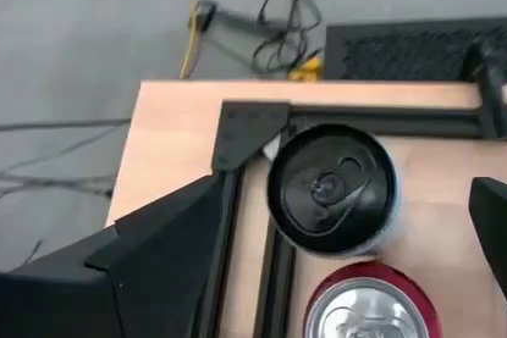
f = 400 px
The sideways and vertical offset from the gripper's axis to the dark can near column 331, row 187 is 0.002 metres to the left and 0.024 metres down.
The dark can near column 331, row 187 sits 0.054 metres from the gripper's fingertips.
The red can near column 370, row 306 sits 0.092 metres from the gripper's fingertips.
